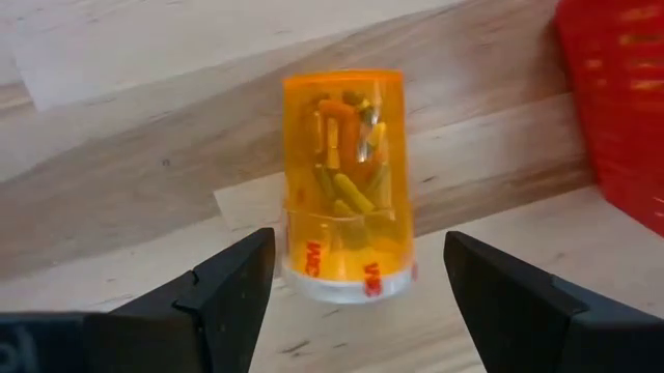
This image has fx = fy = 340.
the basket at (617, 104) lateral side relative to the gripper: Right
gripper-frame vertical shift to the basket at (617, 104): Up: 4.4 centimetres
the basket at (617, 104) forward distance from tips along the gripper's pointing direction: 1.9 centimetres
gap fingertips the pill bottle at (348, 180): 2.6 centimetres
